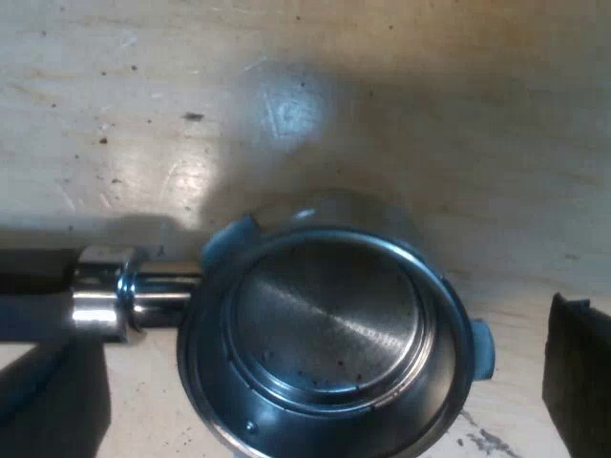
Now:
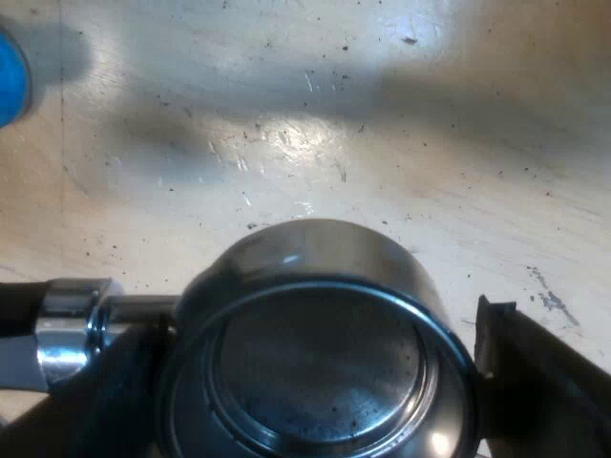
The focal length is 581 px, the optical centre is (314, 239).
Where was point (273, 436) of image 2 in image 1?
moved
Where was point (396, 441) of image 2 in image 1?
moved
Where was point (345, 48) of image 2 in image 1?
[102, 140]
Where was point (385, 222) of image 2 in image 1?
hidden
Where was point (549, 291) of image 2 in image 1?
[481, 429]
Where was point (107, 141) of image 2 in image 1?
out of view
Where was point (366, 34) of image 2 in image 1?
[126, 117]
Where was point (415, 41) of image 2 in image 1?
[200, 115]
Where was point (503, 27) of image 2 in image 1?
[320, 76]
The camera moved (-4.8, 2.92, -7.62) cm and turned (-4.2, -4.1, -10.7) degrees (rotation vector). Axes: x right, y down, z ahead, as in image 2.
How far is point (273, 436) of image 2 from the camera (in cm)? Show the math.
In image 1: it moved, so can't triangulate
Depth by eye ≈ 12.7 cm
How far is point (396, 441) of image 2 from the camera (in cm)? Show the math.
In image 1: it moved, so can't triangulate
Depth by eye ≈ 12.7 cm
